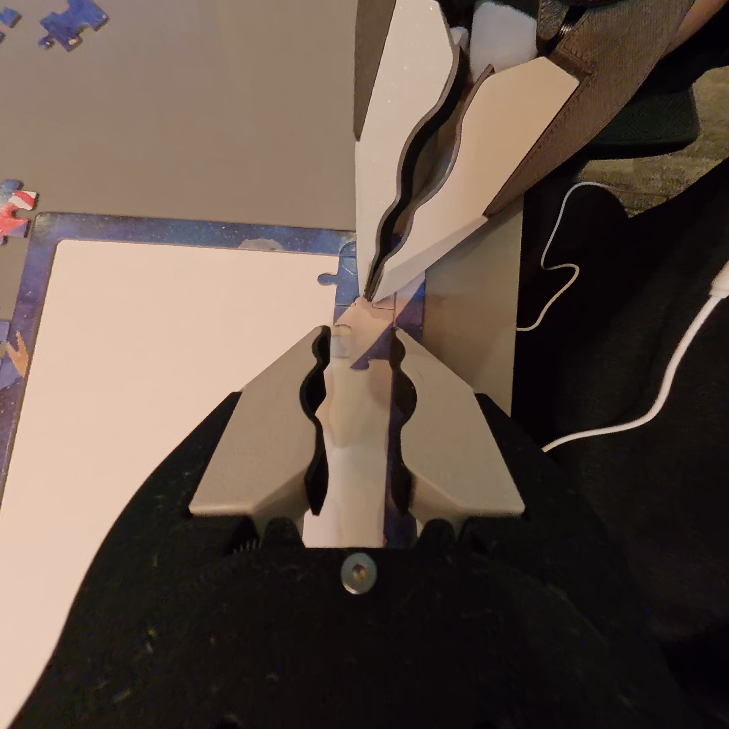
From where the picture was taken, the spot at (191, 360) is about 6.3 in away.
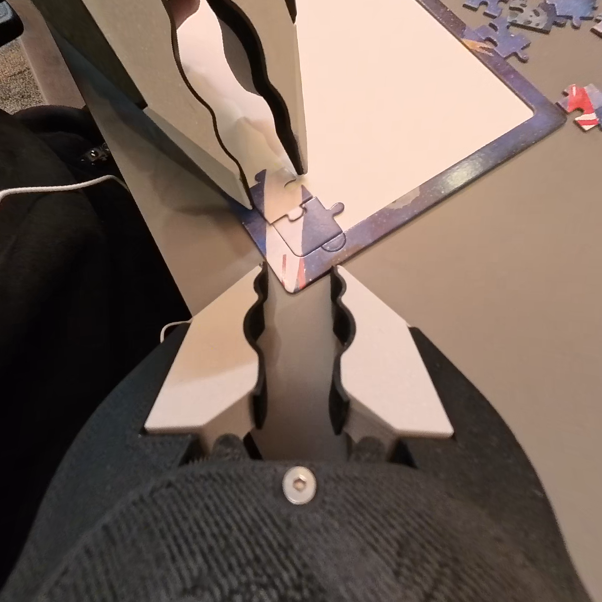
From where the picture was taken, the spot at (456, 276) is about 6.1 in away.
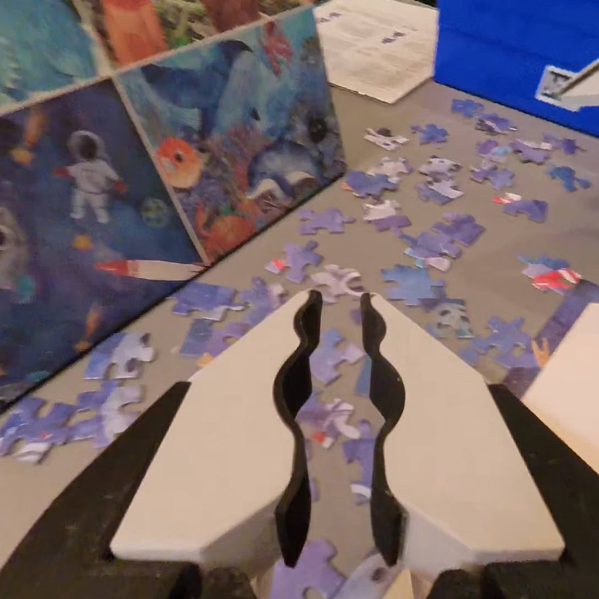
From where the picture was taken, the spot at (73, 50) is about 9.0 in away.
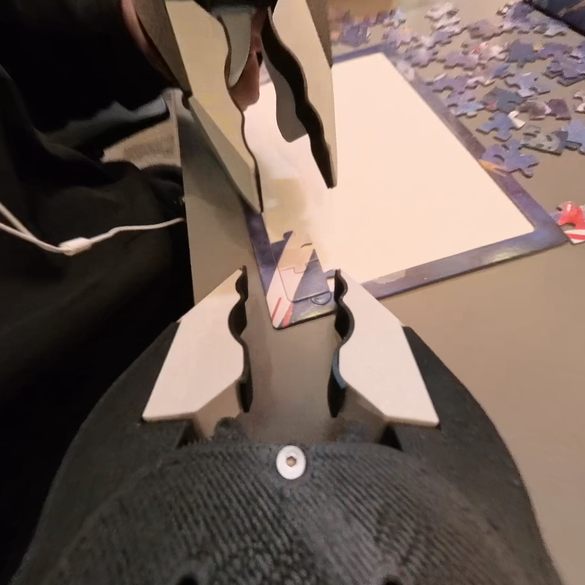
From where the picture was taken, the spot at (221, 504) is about 1.7 in away.
